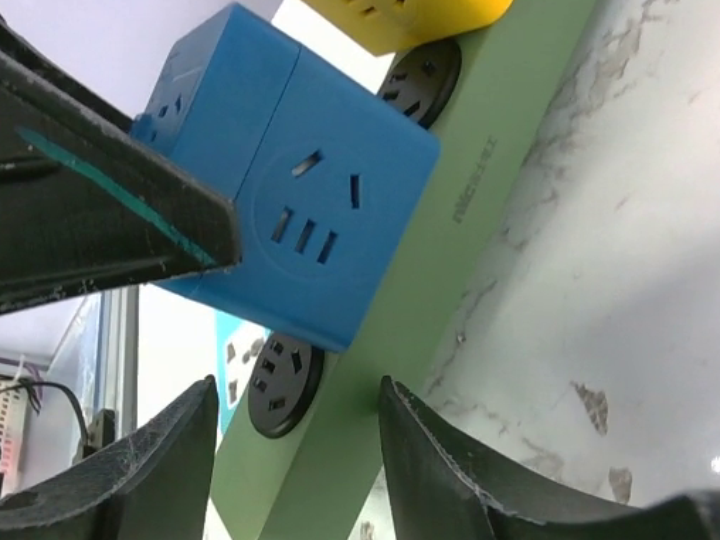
Question: If a tracker's offset is estimated x minus true x (rightward positive), and it put the estimate on the teal strip at (54, 150) when the truth was the green socket strip at (289, 493), is the offset negative or positive?
A. negative
B. positive
Answer: A

Question: Rotate the picture so its left edge becomes the top. Is the teal strip at (54, 150) now above or below the black round socket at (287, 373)?
A. above
B. below
Answer: A

Question: In a depth map where nearer surfaces are rendered brighter, which of the teal strip at (54, 150) or the black round socket would appear darker?
A. the teal strip
B. the black round socket
Answer: B

Question: If two balls were rolled at equal speed straight from the camera, one to the green socket strip at (289, 493) and one to the teal strip at (54, 150), which object would be hit later, the green socket strip at (289, 493) or the teal strip at (54, 150)?
A. the green socket strip
B. the teal strip
Answer: A

Question: If the image is revealed gradually from the bottom up, which of the black round socket or the teal strip at (54, 150) appears first?
A. the black round socket
B. the teal strip
Answer: A

Question: In top-left-origin pixel coordinates, is the y of the teal strip at (54, 150) minus the y of the black round socket positive or negative?
A. positive
B. negative
Answer: B

